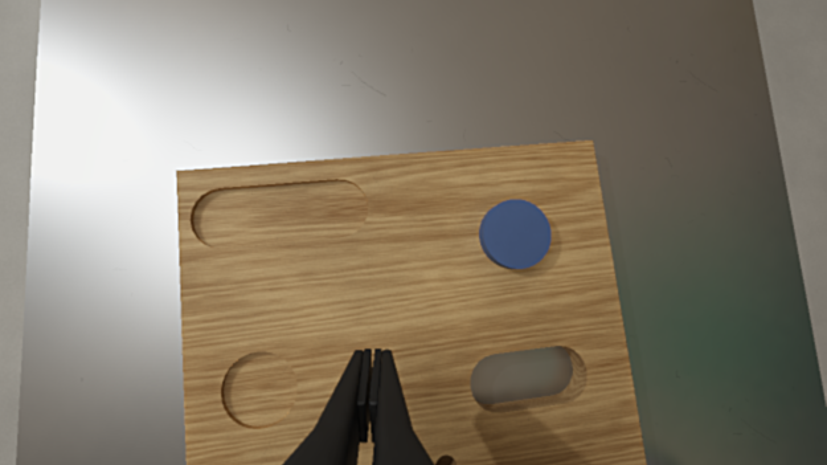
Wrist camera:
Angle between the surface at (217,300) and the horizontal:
0 degrees
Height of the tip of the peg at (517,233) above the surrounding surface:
0.007 m
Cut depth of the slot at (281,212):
0.003 m
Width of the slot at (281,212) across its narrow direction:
0.025 m
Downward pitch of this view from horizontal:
80 degrees
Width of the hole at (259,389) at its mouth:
0.029 m
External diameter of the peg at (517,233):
0.030 m
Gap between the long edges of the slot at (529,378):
0.024 m
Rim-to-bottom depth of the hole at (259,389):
0.003 m
